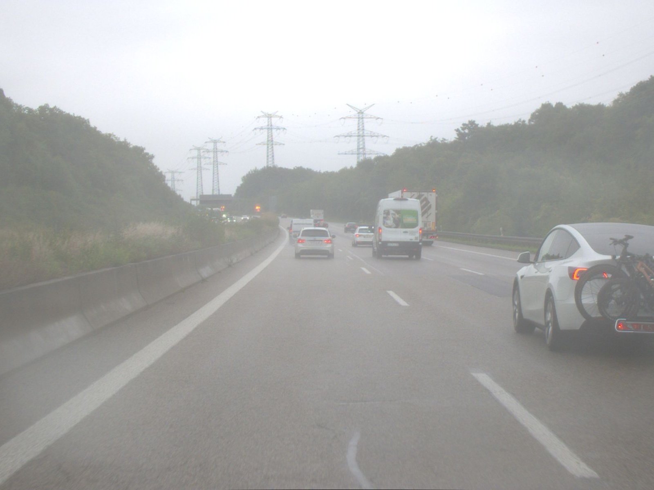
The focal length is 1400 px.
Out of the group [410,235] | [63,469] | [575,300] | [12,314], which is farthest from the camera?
[410,235]

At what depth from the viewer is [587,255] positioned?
14.9 m

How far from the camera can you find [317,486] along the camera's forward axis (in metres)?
8.36

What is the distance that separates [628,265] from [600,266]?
1.36ft

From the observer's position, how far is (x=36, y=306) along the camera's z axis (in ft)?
50.2

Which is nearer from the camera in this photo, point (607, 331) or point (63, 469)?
point (63, 469)

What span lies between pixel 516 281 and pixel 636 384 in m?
1.68

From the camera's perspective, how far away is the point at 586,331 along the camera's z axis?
1467cm

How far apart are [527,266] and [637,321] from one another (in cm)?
132

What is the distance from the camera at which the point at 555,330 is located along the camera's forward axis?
1516 centimetres

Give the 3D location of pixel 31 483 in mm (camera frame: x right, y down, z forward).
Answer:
(-1747, 1399, 8293)

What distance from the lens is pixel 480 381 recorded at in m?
14.1

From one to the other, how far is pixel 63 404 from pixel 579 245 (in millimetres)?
5862

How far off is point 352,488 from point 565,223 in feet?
24.3

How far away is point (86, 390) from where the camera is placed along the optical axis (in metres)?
13.2

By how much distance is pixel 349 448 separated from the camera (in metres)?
9.78

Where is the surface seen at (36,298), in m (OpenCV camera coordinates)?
(-3.15, 0.57, 15.20)

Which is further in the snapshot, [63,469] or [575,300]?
[575,300]

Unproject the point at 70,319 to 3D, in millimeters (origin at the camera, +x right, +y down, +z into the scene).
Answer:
(-3137, 900, 17156)

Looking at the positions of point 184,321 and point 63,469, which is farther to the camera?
point 184,321

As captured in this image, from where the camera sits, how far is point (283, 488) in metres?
8.22

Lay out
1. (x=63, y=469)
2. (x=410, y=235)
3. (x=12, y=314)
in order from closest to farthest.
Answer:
1. (x=63, y=469)
2. (x=12, y=314)
3. (x=410, y=235)

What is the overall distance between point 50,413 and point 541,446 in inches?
161
